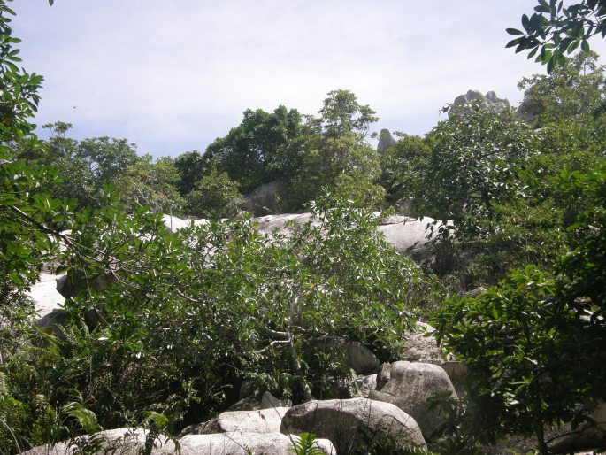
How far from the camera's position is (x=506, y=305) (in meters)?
3.89

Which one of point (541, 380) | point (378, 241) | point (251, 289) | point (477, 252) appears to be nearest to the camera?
point (541, 380)

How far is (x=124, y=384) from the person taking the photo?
27.5 feet

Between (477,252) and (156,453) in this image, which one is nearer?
(156,453)

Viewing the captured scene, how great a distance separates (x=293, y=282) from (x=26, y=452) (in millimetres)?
4330

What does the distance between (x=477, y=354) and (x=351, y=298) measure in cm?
518

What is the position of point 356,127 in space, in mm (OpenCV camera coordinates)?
(2485, -4624, 26641)

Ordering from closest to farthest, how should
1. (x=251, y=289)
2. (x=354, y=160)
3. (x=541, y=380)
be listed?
(x=541, y=380) < (x=251, y=289) < (x=354, y=160)

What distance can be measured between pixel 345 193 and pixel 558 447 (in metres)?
5.15

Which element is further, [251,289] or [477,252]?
[477,252]

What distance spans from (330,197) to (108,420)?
4681mm

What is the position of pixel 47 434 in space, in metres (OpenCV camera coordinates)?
(-2.48, 2.01, 5.62)

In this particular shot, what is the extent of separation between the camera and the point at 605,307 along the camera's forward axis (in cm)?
343

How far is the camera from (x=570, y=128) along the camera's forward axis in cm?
1557

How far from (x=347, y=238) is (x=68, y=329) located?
15.6 feet

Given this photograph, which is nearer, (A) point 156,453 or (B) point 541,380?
(B) point 541,380

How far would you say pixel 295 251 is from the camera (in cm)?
954

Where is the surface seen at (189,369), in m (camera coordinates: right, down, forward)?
(-1.75, 2.19, 8.92)

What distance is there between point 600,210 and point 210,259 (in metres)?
5.30

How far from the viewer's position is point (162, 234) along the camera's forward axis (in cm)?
502

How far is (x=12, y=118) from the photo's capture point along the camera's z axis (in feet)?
16.6

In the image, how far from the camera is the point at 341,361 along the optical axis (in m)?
8.73

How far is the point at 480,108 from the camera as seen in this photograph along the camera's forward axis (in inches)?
505
